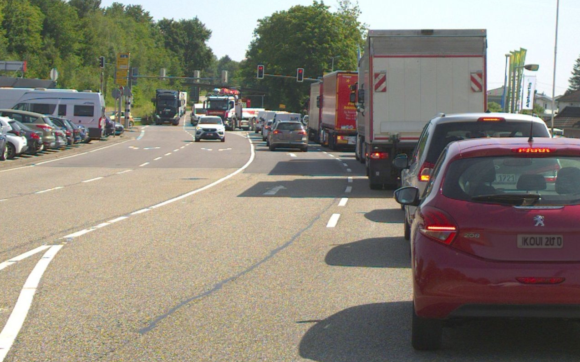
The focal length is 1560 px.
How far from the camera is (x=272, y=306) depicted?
44.2 ft

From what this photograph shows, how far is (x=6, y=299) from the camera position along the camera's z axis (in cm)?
1369

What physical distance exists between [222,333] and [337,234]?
10469mm

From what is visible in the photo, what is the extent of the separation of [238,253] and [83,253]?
1.85 meters

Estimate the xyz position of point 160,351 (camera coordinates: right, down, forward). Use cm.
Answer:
(-89, 116, 1070)

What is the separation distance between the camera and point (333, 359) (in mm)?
10429

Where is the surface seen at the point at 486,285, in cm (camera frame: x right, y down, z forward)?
(127, 67, 1010)

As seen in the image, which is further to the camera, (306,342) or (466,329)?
(306,342)

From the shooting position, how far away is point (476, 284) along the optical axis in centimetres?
1016

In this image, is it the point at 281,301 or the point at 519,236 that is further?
the point at 281,301

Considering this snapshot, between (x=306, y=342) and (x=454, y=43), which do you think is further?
(x=454, y=43)

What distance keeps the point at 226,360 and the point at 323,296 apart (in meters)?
4.07

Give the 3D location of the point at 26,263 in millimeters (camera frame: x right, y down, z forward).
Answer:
(-2907, 903, 17164)

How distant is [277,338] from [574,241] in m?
2.44

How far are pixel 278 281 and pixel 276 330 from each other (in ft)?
12.2

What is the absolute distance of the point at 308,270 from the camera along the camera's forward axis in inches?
658

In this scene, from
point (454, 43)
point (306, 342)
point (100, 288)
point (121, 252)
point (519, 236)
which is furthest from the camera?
point (454, 43)

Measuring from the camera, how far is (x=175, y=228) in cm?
2291

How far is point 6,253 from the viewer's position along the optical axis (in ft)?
60.4

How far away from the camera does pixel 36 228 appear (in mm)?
22660

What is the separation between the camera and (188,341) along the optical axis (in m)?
11.4

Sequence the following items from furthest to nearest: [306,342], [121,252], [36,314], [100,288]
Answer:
[121,252]
[100,288]
[36,314]
[306,342]

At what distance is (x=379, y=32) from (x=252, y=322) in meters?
22.6
